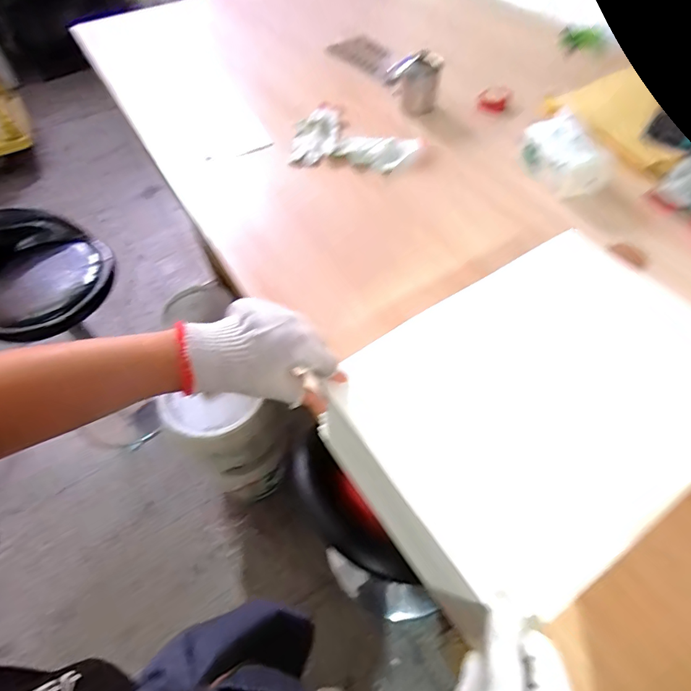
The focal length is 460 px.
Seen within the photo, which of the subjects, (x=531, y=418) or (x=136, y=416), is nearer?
(x=531, y=418)

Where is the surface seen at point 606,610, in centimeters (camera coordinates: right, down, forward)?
(33.7, 34.3, 58.9)

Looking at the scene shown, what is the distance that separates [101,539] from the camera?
1.317 metres

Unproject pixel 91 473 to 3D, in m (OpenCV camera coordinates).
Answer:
(-0.797, 0.400, 1.425)

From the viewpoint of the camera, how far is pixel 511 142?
3.187ft

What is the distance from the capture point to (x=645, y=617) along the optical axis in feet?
1.834

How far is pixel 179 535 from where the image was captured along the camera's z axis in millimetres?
1320

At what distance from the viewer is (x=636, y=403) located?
452 mm

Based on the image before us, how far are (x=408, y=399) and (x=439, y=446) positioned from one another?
5.5cm

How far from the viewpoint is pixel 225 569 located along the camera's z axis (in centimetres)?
127.0

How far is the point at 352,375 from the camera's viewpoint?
0.457m

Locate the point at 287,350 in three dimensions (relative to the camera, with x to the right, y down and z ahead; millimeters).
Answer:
(-49, 4, 387)

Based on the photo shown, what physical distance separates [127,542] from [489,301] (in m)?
1.282

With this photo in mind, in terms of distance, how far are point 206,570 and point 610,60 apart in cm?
173.6

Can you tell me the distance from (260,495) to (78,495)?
1.867 feet

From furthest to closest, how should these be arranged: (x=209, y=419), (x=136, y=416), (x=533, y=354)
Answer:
(x=136, y=416)
(x=209, y=419)
(x=533, y=354)

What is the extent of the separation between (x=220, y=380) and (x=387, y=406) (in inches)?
6.60

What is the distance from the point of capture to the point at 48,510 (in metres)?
1.366

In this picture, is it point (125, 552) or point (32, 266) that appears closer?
point (32, 266)

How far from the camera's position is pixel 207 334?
381 mm

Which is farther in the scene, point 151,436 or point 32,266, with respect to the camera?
point 151,436

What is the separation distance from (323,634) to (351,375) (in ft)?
3.363

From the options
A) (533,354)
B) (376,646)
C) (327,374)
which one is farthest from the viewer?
(376,646)
